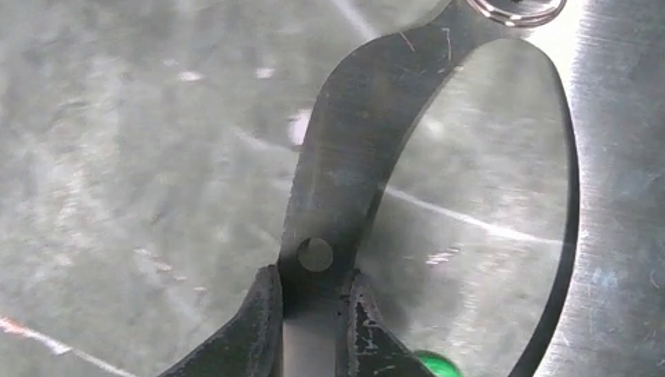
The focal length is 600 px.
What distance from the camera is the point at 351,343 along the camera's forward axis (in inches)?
3.76

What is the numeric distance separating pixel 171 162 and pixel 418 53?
0.07 metres

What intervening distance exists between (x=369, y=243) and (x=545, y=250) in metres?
0.04

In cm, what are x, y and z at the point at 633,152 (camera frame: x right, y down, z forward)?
(6.9, -0.8, 13.5)

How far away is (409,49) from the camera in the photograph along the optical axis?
13.5 cm

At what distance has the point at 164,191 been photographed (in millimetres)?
149

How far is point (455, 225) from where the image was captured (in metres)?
0.14

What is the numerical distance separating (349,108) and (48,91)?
7.3 cm

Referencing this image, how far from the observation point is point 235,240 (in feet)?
0.50

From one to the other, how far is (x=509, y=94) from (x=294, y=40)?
5.1 centimetres

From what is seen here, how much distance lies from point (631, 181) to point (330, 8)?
0.08 m

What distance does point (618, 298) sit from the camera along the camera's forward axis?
0.471 ft

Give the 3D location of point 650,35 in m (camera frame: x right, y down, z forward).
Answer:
(0.069, -0.033, 0.129)

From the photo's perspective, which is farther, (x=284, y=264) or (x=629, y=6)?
(x=284, y=264)

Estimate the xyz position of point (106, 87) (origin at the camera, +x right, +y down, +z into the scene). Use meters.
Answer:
(-0.054, -0.024, 0.144)

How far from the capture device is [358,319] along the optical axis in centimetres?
10.7

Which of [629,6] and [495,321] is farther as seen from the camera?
[495,321]

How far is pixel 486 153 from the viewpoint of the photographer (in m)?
0.14

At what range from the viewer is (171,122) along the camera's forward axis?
145 mm

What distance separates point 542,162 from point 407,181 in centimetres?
3.2
